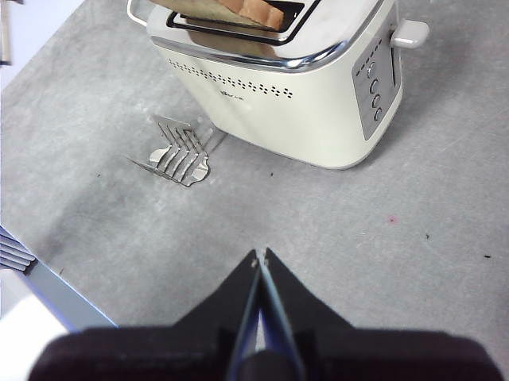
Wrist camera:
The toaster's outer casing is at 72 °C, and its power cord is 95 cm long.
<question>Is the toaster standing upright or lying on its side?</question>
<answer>The toaster is standing upright.</answer>
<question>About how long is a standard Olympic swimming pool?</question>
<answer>50 metres</answer>
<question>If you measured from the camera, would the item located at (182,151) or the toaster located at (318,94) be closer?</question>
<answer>The toaster</answer>
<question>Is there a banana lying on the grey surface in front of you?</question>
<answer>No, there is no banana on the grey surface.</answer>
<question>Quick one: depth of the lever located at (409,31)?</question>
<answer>317 millimetres</answer>
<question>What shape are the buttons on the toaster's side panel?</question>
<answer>Round</answer>
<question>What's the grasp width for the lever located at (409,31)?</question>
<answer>28 millimetres</answer>
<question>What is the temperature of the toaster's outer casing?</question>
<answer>The toaster's outer casing is at 72 °C.</answer>
